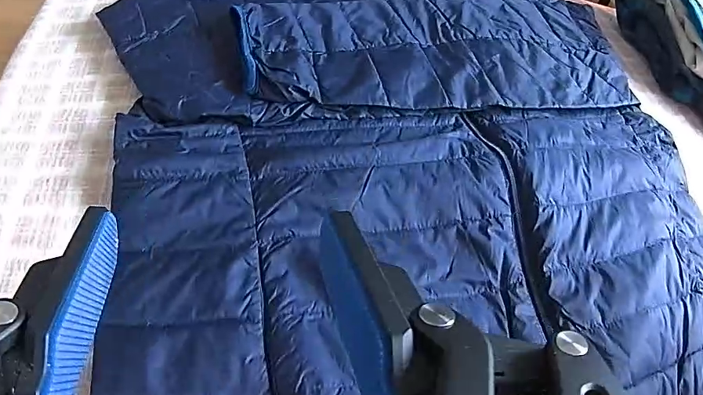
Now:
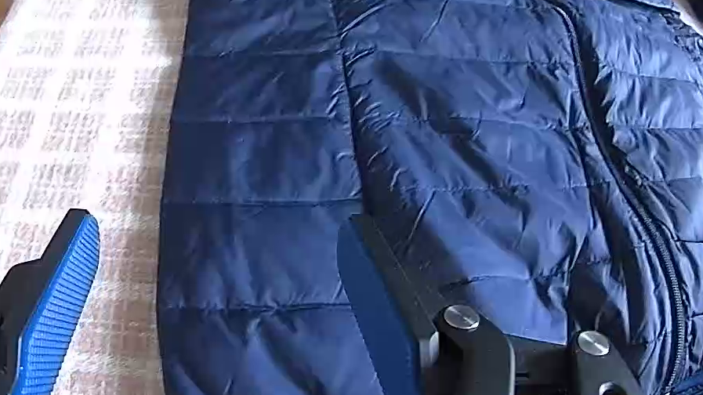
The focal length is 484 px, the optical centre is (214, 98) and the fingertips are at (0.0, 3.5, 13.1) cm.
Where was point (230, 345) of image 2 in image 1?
out of view
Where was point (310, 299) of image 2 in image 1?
out of view
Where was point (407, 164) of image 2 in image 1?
[315, 364]
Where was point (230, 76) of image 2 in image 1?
[149, 277]
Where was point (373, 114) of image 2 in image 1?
[286, 310]
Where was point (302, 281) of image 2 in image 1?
out of view
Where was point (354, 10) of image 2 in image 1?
[273, 194]
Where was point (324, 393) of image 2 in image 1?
out of view
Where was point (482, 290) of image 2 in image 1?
out of view
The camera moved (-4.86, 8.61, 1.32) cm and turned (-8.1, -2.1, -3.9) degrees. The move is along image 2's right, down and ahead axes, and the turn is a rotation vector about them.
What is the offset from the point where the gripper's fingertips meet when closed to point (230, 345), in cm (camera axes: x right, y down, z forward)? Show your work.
In image 1: out of view, so can't triangulate
Depth ≈ 19.8 cm
Right of the camera ≈ 0.7 cm
Down from the camera ≈ 11.1 cm
From the fingertips = (right, down, depth) - fingertips = (0.7, 11.1, 19.8) - (0.0, 3.5, 13.1) = (0.7, 7.6, 6.7) cm
Between the fingers? no
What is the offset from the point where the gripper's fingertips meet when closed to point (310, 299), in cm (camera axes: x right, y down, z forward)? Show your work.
In image 1: out of view, so can't triangulate
Depth ≈ 21.2 cm
Right of the camera ≈ 4.6 cm
Down from the camera ≈ 9.5 cm
From the fingertips = (right, down, depth) - fingertips = (4.6, 9.5, 21.2) - (0.0, 3.5, 13.1) = (4.6, 6.0, 8.1) cm
Between the fingers? no
